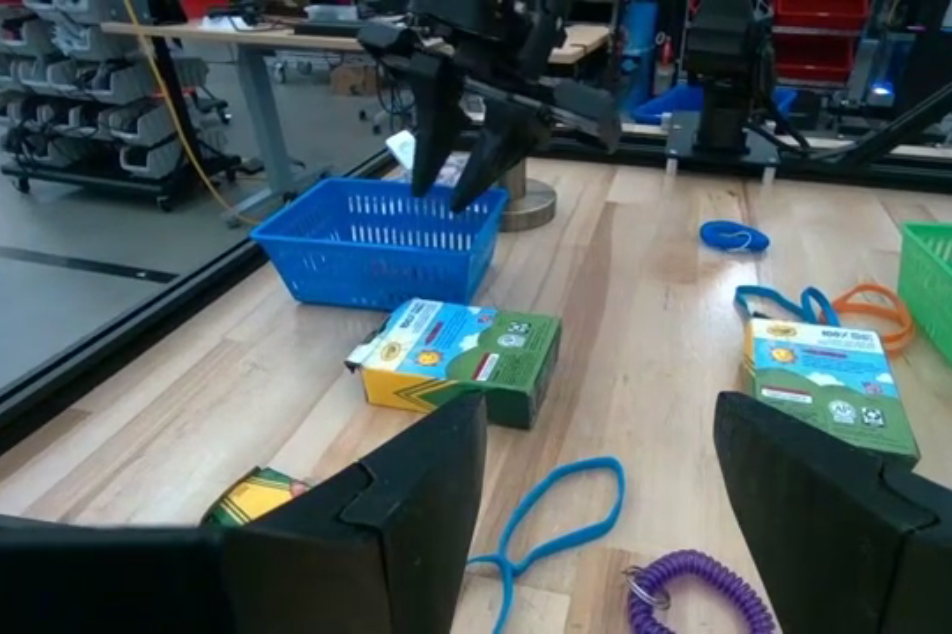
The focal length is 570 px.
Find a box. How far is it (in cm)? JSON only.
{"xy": [448, 351], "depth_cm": 31.9}
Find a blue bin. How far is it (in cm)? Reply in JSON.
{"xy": [369, 247], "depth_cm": 35.7}
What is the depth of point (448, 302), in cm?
38.3
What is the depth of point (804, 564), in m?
0.077
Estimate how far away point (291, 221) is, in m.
0.409
